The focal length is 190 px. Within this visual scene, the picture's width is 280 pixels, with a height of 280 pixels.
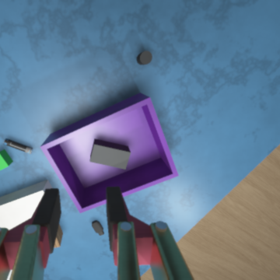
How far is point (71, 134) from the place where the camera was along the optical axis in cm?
23.3

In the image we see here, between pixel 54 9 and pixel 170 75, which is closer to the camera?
pixel 54 9

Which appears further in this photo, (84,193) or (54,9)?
(84,193)

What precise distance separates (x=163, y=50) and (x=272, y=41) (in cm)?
14.6

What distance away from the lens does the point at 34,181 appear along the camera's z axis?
0.301 meters

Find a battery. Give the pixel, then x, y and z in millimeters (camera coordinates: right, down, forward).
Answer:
(18, 146), at (-190, 9, 266)

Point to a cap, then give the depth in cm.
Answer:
(144, 58), 25.4 cm

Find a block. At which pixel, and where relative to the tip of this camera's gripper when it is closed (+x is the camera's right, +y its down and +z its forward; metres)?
(110, 154), offset (-0.012, -0.015, 0.172)

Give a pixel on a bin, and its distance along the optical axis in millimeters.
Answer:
(120, 131), 301 millimeters

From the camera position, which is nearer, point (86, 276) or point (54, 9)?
point (54, 9)

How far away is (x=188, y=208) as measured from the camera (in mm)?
382

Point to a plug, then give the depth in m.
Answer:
(97,227), 0.346 m

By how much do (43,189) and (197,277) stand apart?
81.83 inches

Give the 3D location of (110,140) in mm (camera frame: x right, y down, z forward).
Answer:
(-50, 1, 303)

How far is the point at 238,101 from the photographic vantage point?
0.329 m

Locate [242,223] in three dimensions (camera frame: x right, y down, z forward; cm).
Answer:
(76.9, 66.4, 175.3)

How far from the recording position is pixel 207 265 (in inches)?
73.15

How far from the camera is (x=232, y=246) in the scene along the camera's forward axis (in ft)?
5.981

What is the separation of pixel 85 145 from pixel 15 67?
15.1cm

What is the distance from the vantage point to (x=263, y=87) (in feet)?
1.080

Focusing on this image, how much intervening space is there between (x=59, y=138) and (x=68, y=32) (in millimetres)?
143

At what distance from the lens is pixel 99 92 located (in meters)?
0.277
